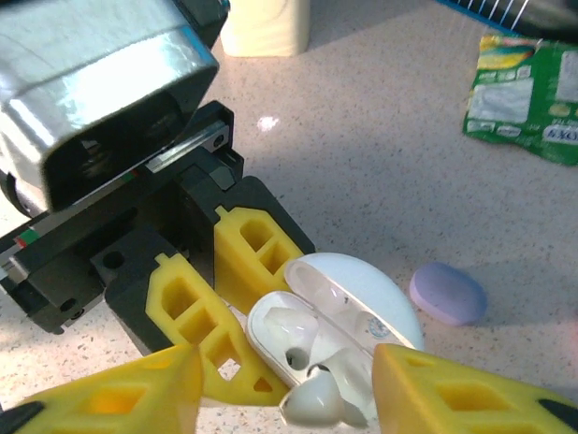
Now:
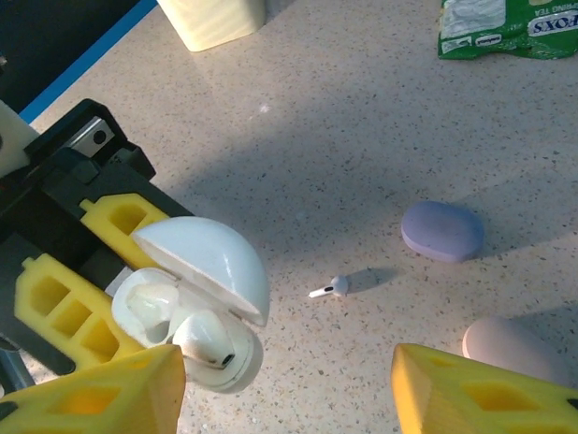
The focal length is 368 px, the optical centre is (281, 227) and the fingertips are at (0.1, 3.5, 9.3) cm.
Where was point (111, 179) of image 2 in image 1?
[246, 191]
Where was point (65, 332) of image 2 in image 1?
[188, 339]
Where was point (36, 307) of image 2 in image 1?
[165, 307]
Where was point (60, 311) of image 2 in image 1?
[188, 317]
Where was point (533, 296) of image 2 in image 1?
[517, 372]
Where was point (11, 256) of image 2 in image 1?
[145, 248]
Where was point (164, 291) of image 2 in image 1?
[302, 319]
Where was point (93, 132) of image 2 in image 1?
[216, 135]
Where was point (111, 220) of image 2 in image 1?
[242, 233]
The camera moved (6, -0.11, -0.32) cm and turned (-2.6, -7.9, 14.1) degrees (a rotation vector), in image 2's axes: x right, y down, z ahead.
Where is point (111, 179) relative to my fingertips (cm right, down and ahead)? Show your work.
Match in image 1: (246, 191)
Lens distortion: small
Corrected for the turn = (246, 191) rotated by (2.6, 7.9, -14.1) degrees = (287, 178)
Disparity in x = 287 - 111 = 176 px
Pixels from centre = 287 - 281 = 6 px
Depth = (focal length · move right - pixels from centre · move ahead) / disparity = (368 · 6 - 6 · (-0.32)) / 176 = (2208 - (-1.92)) / 176 = 2209.92 / 176 = 12.6 cm
Right of the camera = (x - centre x) · depth / focal length = (111 - 281) · 12.6 / 368 = -5.8 cm
Down from the camera = (y - centre y) · depth / focal length = (179 - 227) · 12.6 / 368 = -1.6 cm
From the fingertips = (right, down, depth) - fingertips = (-5.8, -1.6, 12.6) - (0.1, 3.5, 9.3) = (-5.9, -5.1, 3.3) cm
If I closed now, would that point be between the fingertips? no
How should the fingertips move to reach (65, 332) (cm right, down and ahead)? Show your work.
Match in image 1: (188, 339)
Lens distortion: small
Corrected for the turn = (188, 339) rotated by (2.6, 7.9, -14.1) degrees = (268, 332)
Disparity in x = 268 - 65 = 203 px
Pixels from centre = 268 - 281 = -13 px
Depth = (focal length · move right - pixels from centre · move ahead) / disparity = (368 · 6 - (-13) · (-0.32)) / 203 = (2208 - 4.16) / 203 = 2203.84 / 203 = 10.9 cm
Right of the camera = (x - centre x) · depth / focal length = (65 - 281) · 10.9 / 368 = -6.4 cm
Down from the camera = (y - centre y) · depth / focal length = (332 - 227) · 10.9 / 368 = 3.1 cm
From the fingertips = (right, down, depth) - fingertips = (-6.4, 3.1, 10.9) - (0.1, 3.5, 9.3) = (-6.5, -0.4, 1.6) cm
If I closed now, would that point be between the fingertips? no
